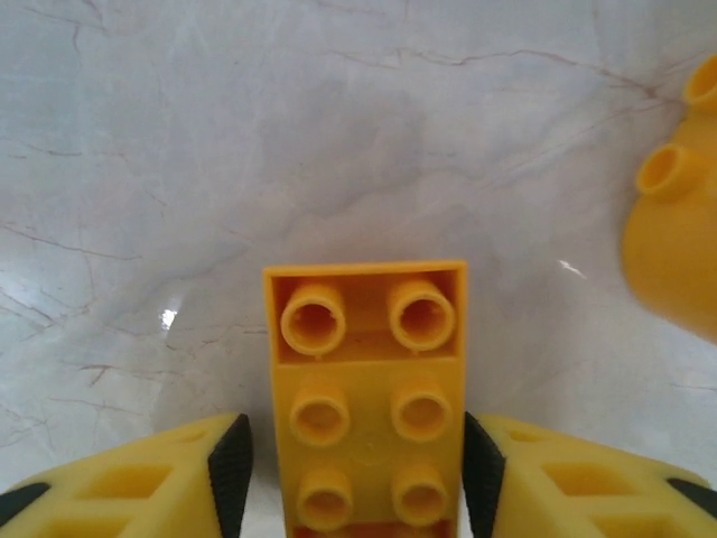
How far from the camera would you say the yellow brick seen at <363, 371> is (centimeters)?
It's 7.0 centimeters away.
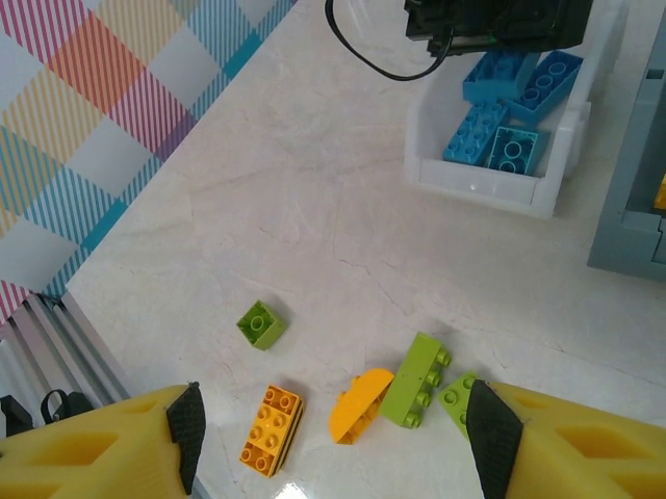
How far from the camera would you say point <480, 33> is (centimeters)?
It's 25.1 centimeters away.
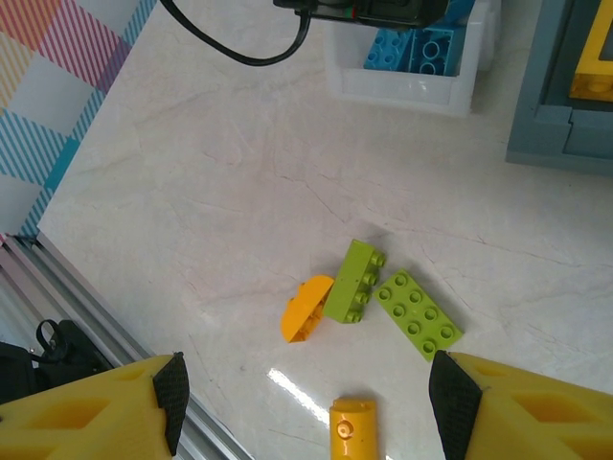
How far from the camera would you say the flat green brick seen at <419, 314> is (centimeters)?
It's 27.3 centimeters away.
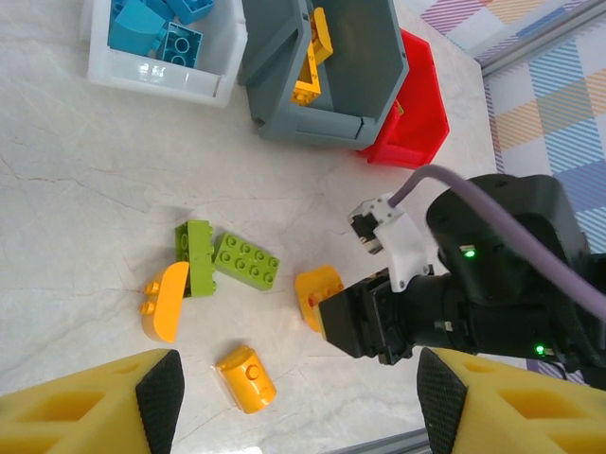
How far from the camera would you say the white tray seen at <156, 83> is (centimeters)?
It's 31.3 centimeters away.
